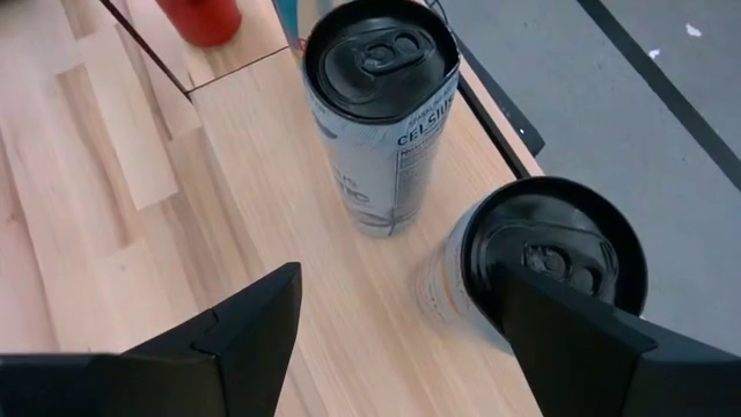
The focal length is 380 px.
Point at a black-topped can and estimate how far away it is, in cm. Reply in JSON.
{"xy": [382, 58], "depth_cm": 13.4}
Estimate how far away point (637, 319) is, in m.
0.069
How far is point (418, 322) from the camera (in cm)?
25.7
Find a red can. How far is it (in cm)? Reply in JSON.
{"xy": [206, 19], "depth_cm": 33.6}
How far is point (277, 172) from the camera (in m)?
0.288
